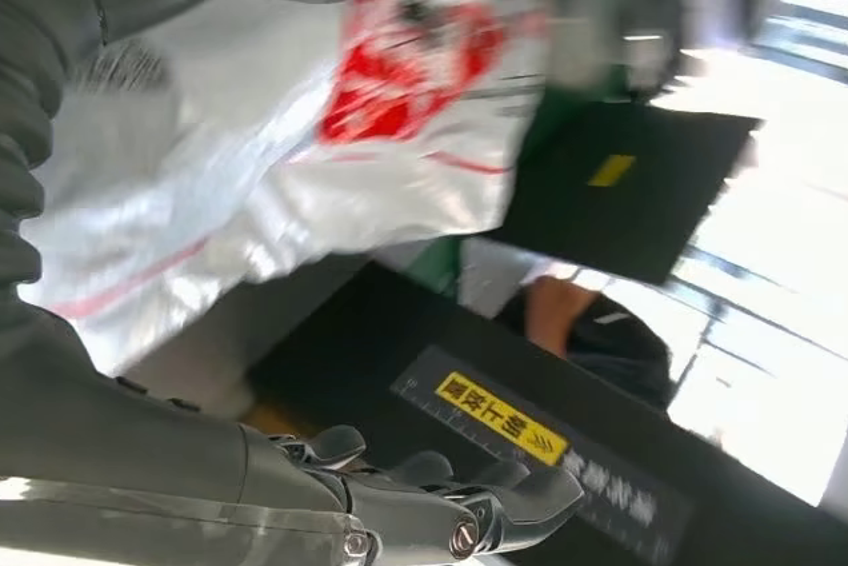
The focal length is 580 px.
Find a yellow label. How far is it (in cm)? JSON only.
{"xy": [458, 389], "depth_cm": 39.6}
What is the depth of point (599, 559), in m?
0.332
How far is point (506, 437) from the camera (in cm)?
37.7
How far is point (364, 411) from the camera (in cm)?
38.7
